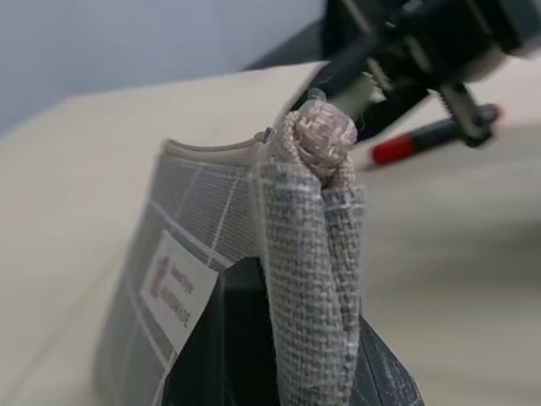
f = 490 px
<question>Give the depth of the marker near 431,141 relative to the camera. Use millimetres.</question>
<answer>412</answer>
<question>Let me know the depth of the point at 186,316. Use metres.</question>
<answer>0.143</answer>
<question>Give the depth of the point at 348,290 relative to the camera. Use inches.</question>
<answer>2.4</answer>
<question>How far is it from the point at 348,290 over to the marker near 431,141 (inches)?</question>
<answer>14.7</answer>
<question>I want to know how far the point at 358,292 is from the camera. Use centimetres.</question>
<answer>6.3</answer>
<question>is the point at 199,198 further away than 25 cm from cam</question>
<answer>No</answer>
